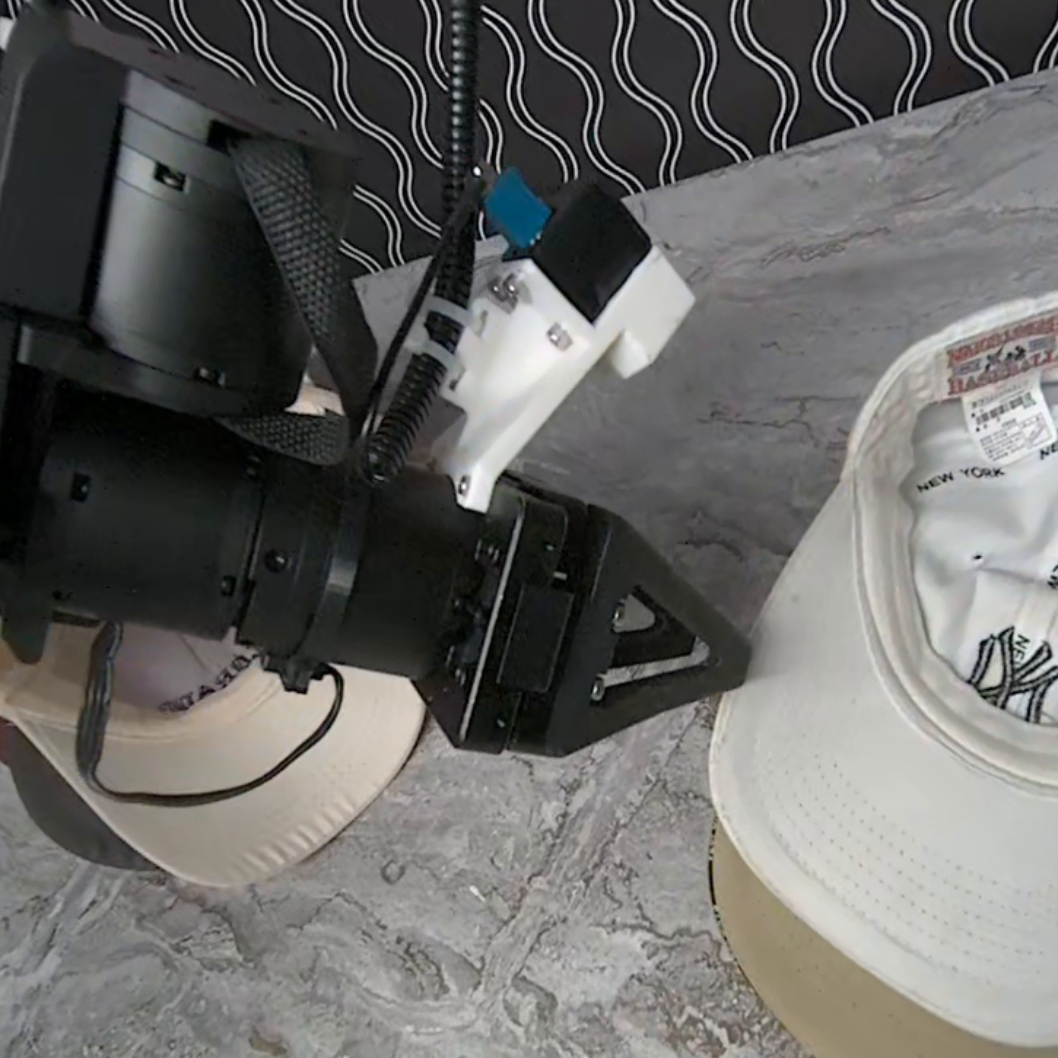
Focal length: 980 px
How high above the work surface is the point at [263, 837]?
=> 0.6 inches
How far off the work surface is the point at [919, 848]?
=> 3.0 inches
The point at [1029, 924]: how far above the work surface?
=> 2.7 inches
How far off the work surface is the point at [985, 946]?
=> 2.6 inches
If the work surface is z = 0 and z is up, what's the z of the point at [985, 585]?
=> 3.4 inches
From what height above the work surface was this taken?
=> 14.3 inches
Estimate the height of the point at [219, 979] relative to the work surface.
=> 0.0 inches
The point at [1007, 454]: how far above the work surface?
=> 3.5 inches
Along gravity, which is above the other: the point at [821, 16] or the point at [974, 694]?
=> The point at [974, 694]
